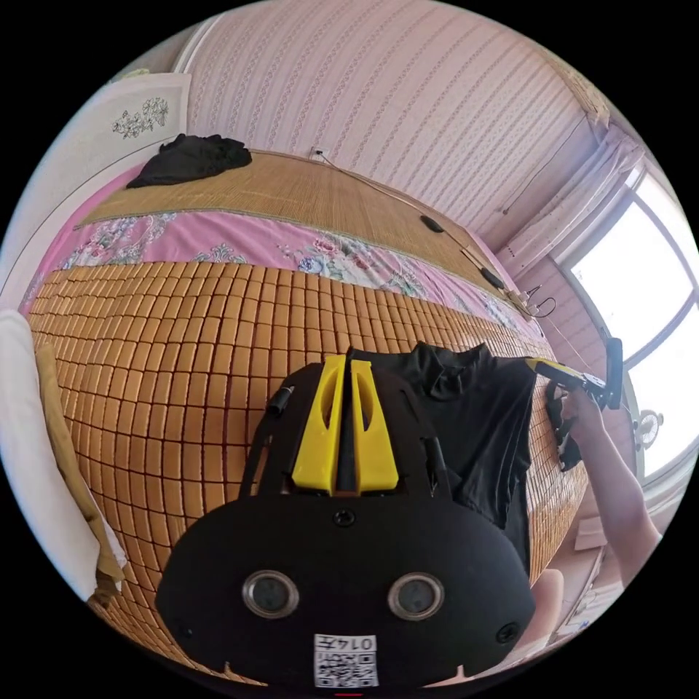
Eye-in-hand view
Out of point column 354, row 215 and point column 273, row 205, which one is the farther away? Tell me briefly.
Point column 354, row 215.

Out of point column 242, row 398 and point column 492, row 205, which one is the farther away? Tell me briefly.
Point column 492, row 205.

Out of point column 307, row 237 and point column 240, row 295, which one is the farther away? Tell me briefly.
Point column 307, row 237.

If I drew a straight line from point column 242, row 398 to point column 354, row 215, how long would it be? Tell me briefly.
The distance is about 66.3 centimeters.

